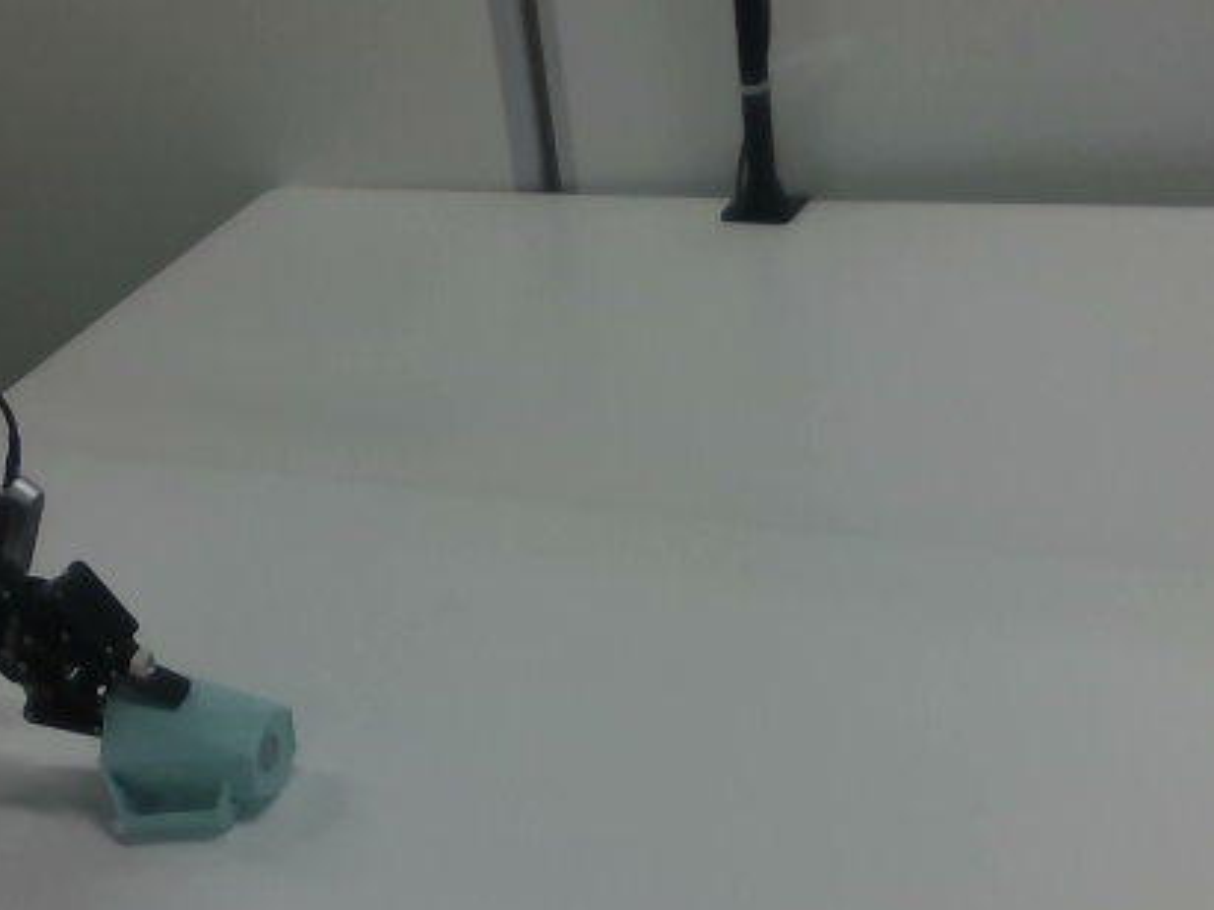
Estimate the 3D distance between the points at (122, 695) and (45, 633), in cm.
6.2
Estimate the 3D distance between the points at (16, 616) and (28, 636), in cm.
1.6
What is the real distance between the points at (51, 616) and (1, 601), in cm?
3.3
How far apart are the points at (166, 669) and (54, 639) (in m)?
0.071
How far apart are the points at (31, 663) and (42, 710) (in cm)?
4.4
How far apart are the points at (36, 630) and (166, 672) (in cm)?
8.4
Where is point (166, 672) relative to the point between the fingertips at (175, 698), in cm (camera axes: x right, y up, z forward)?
-0.4, 1.7, -0.9
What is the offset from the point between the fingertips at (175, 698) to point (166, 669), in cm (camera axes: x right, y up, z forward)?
-0.4, 1.9, -1.0
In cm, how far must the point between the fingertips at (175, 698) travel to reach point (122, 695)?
3.3
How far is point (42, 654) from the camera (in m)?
1.135
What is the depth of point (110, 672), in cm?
112.6
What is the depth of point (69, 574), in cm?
110.3
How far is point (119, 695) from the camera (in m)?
1.138
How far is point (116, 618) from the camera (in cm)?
112.5
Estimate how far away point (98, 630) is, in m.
1.107
